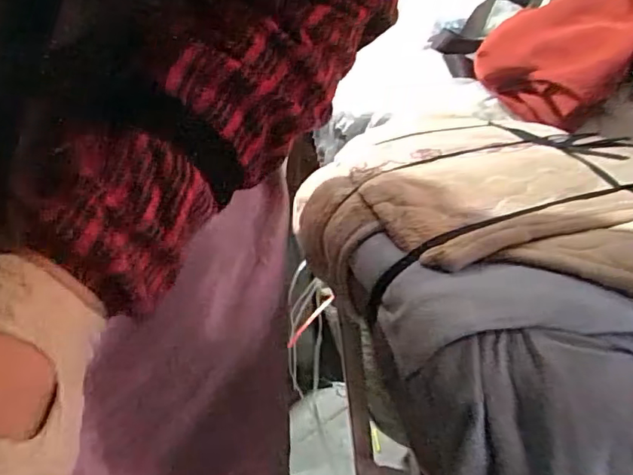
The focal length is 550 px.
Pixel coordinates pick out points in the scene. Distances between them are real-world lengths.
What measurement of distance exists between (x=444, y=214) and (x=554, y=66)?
345 millimetres

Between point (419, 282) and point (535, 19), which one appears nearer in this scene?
point (419, 282)

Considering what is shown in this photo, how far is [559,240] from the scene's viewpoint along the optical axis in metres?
0.300

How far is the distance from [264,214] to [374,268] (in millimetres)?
107

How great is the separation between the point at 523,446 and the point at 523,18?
583 millimetres

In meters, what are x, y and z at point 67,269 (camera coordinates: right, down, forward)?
(-0.103, 0.013, 0.222)

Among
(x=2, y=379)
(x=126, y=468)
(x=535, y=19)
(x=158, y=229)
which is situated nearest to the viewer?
(x=2, y=379)

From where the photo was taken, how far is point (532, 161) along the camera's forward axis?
0.448 meters

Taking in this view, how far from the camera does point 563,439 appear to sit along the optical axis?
23.7 cm

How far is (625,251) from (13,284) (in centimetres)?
28.1

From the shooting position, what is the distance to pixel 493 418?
0.801ft

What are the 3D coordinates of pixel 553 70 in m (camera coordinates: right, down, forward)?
(0.258, -0.185, 0.604)

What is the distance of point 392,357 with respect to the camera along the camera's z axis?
0.293m

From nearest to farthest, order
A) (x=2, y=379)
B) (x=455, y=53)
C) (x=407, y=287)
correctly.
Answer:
(x=2, y=379)
(x=407, y=287)
(x=455, y=53)

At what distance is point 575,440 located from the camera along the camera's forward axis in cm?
23.6

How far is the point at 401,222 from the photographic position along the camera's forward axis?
0.368 meters

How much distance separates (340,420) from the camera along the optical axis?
101.8cm

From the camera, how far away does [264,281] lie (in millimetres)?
410

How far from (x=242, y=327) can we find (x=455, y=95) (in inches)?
18.64

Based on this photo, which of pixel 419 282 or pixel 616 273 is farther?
pixel 419 282

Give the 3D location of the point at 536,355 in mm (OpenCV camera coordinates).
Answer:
(96, 51, 252)

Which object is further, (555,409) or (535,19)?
(535,19)

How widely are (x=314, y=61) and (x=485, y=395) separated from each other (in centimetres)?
17.7
